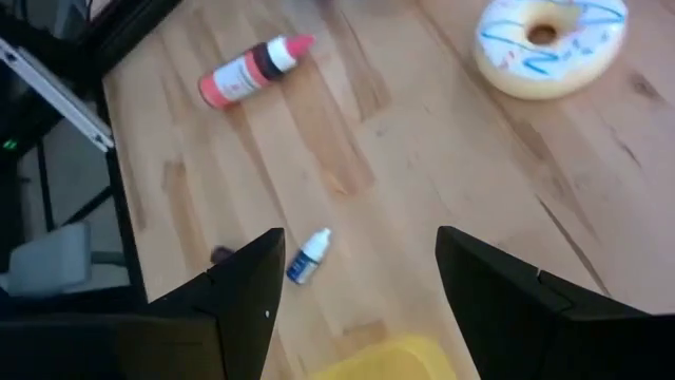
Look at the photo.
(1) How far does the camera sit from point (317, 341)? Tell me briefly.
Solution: The depth is 26.9 centimeters.
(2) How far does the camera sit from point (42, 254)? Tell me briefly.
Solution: The depth is 54.5 centimeters.
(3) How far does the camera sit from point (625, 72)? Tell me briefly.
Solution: The depth is 21.0 centimeters.
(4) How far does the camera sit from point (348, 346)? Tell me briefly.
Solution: The depth is 25.7 centimeters.
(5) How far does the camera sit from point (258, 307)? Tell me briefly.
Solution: The depth is 7.8 centimeters.
